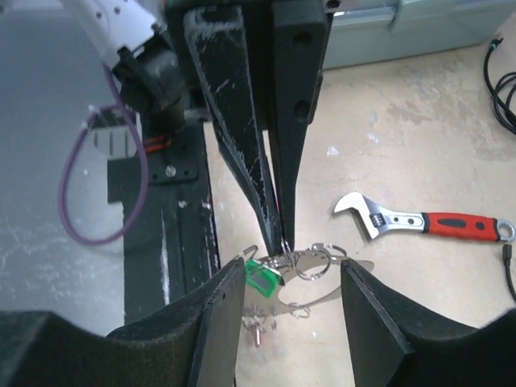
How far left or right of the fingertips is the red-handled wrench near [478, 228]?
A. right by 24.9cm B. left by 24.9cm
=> A
